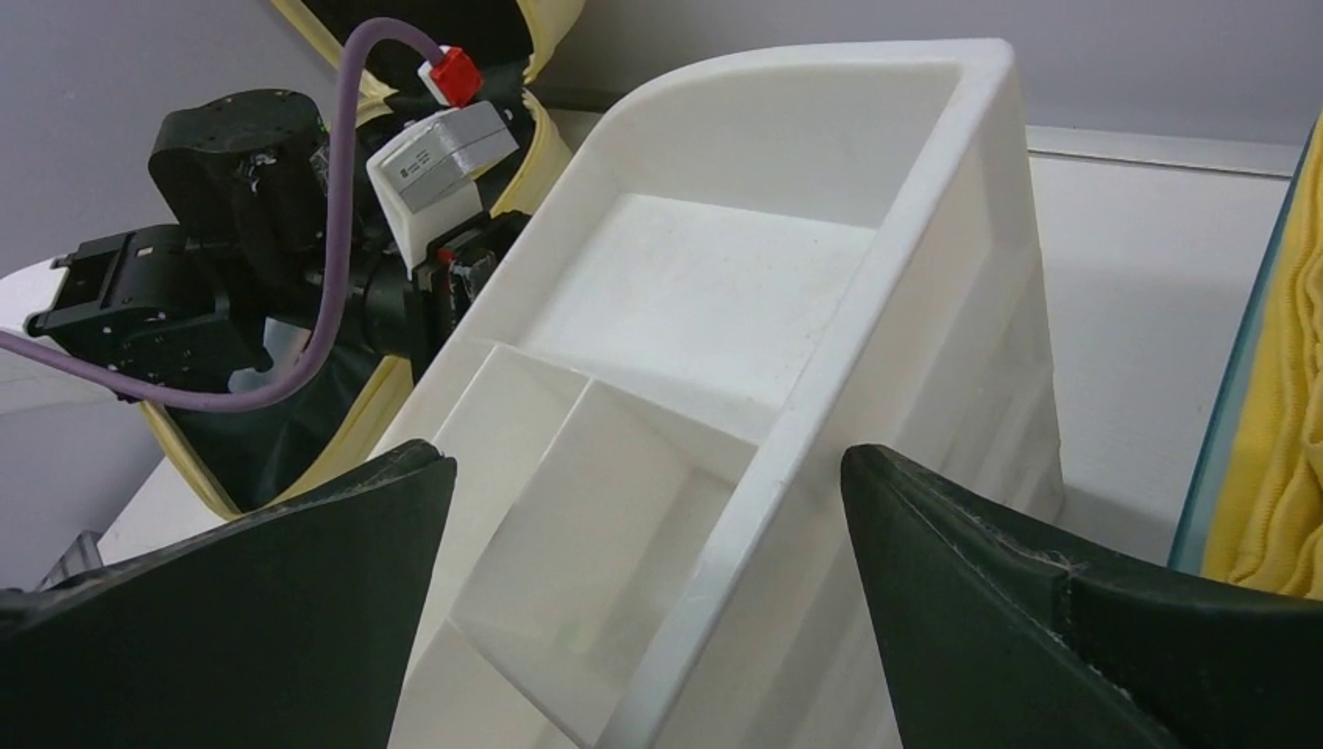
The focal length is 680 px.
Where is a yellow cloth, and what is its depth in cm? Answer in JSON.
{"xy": [1266, 550], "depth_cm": 19.7}
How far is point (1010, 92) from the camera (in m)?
0.164
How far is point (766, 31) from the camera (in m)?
0.533
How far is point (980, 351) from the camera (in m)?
0.192
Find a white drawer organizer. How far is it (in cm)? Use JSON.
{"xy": [760, 305], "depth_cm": 22.9}
